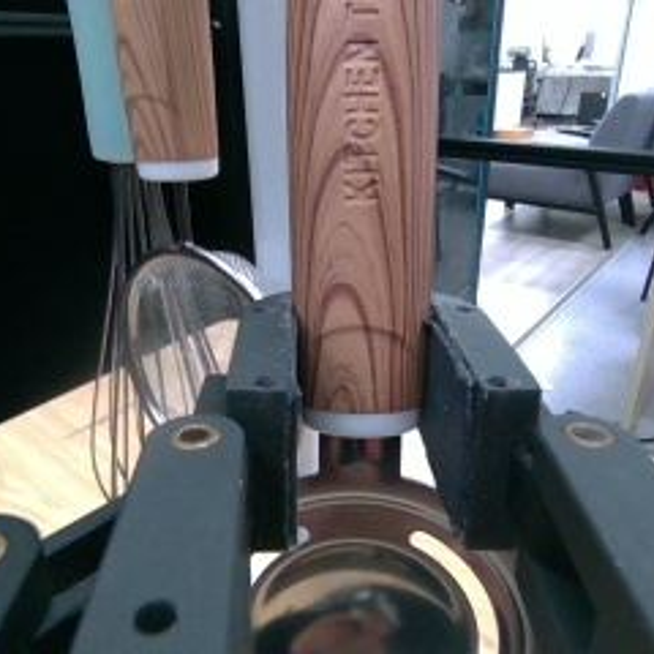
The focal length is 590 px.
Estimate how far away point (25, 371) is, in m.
1.235
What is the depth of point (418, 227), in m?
0.094
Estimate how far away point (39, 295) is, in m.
1.212
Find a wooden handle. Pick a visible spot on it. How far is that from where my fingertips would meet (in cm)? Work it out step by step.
Where the fingertips would meet: pixel (369, 361), depth ~ 11.2 cm
Wooden handle: pixel (366, 205), depth ~ 9.1 cm
Forward = object depth - fingertip depth = 9.1 - 11.2 = -2.1 cm
Right of the fingertips ~ -0.2 cm
Down from the fingertips ~ -2.5 cm
Total distance = sqrt(forward**2 + right**2 + down**2) = sqrt((-2.1)**2 + (-0.2)**2 + (-2.5)**2) = 3.3 cm
